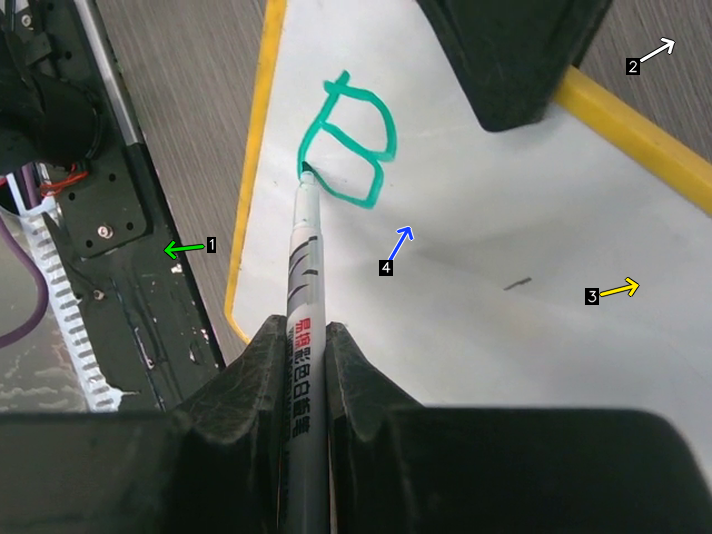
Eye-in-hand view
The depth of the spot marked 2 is 0.30 m.
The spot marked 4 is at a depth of 0.16 m.
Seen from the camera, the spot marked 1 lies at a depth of 0.37 m.
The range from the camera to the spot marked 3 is 0.12 m.
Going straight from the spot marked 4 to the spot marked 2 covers 0.25 m.
